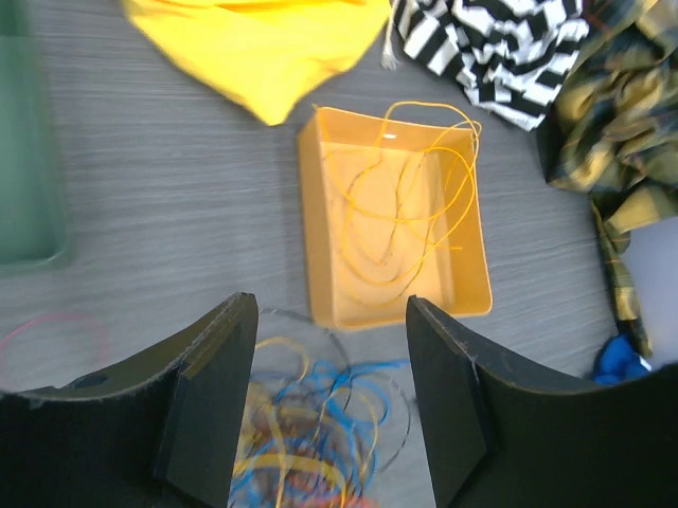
Relative to the camera, the spot at x=181, y=177 sits at a depth of 37 cm.
The distance from the spot at x=101, y=193 to the spot at x=181, y=177 is 7 cm.
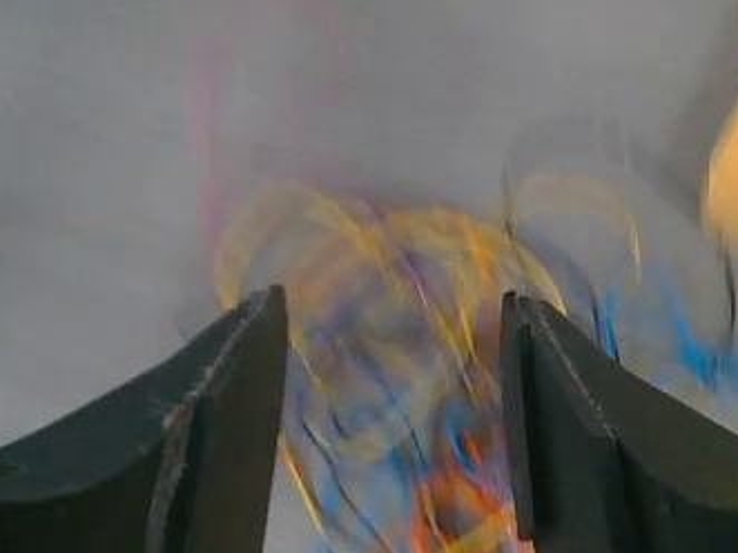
Relative to the camera, the spot at x=36, y=219 sits at a depth of 47 cm.
The distance from the spot at x=411, y=377 to the spot at x=295, y=348 is 6 cm.
